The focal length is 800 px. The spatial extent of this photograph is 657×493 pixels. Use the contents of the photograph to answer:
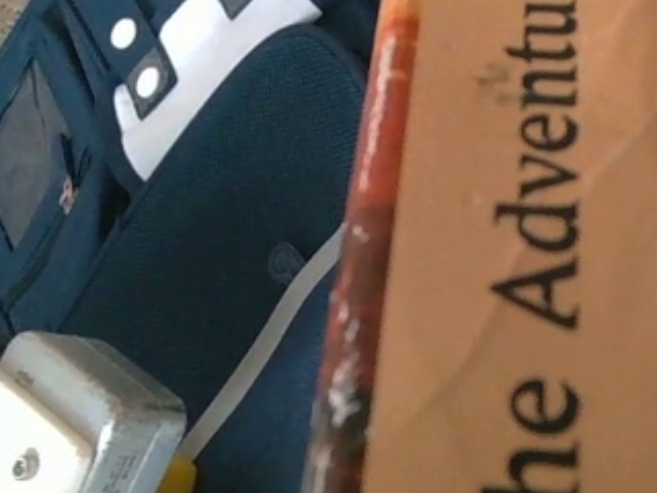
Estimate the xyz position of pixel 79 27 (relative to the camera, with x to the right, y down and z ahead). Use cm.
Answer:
(-12.2, -10.8, 41.8)

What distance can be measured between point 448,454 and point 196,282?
10.62 inches

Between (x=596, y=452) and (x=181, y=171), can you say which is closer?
(x=596, y=452)

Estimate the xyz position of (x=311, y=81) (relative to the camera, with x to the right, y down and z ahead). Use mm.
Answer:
(-5, -58, 287)

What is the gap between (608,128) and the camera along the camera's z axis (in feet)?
0.194

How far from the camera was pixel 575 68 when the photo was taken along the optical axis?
6.2 cm

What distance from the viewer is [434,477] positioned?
0.163 feet

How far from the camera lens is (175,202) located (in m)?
0.333

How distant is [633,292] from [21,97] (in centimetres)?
46.4

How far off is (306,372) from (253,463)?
41mm

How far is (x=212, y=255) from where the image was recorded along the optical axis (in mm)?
310

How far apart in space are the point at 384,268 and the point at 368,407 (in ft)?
0.033

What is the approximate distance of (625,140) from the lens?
0.192 feet

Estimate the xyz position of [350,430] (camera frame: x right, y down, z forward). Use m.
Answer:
(0.001, 0.012, 0.052)

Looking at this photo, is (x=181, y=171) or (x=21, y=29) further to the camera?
(x=21, y=29)

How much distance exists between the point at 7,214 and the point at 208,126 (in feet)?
0.618

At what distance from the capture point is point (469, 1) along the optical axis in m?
0.066

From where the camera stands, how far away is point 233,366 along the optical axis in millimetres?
292

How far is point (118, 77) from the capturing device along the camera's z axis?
1.251 feet

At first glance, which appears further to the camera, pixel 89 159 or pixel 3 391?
pixel 89 159

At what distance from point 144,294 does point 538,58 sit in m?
0.292

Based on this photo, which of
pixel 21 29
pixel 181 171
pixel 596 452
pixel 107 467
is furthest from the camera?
pixel 21 29

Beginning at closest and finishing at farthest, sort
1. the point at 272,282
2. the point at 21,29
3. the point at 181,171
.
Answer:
the point at 272,282 → the point at 181,171 → the point at 21,29
